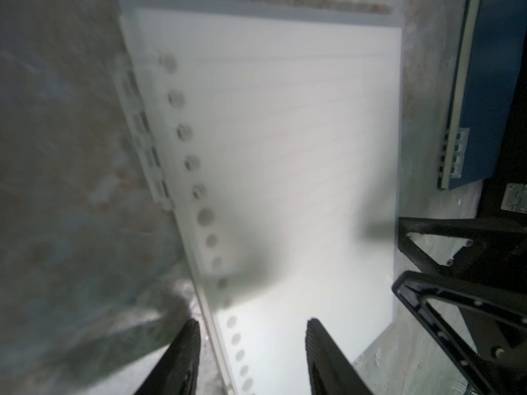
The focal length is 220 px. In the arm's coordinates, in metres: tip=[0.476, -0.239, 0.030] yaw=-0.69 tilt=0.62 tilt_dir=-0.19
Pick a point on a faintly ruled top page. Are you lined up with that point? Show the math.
Faintly ruled top page: at (283, 153)
Where the gripper would land, going straight down: (234, 303)
Offset right in the picture: about 0.024 m
Offset up in the picture: about 0.069 m
Picture right, in the arm's axes = (cos(yaw), sin(yaw)) = (cos(-0.69), sin(-0.69)) = (0.771, -0.637)
Picture up, in the arm's axes = (-sin(yaw), cos(yaw)) = (0.637, 0.771)
Move = offset right * picture right + offset up * picture up = 0.024 * (0.771, -0.637) + 0.069 * (0.637, 0.771) = (0.062, 0.038) m
Goal = tip + move = (0.476, -0.239) + (0.062, 0.038) = (0.538, -0.201) m
Distance to move = sqrt(0.062^2 + 0.038^2) = 0.073 m
Lined up (within 0.02 m)? 0.073 >= 0.02, so no
